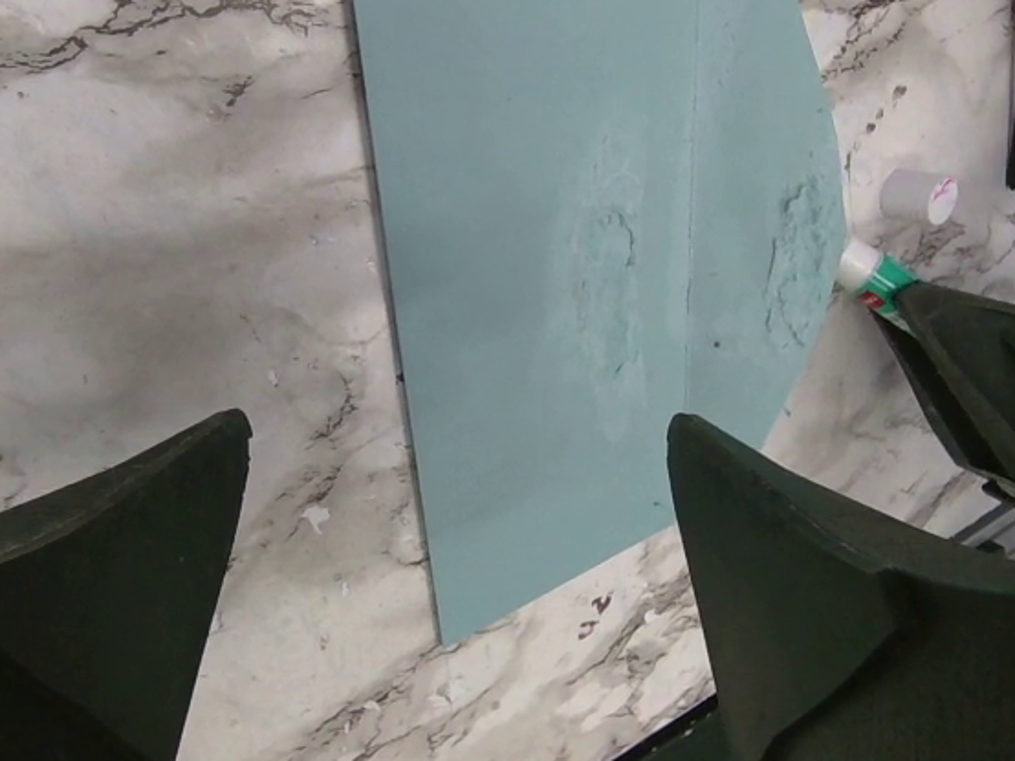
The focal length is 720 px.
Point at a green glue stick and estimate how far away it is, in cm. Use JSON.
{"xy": [873, 275], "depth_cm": 27.4}
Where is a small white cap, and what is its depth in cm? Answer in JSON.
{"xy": [920, 197], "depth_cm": 28.4}
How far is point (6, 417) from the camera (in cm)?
15.0
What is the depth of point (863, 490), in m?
0.370
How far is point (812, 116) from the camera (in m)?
0.256
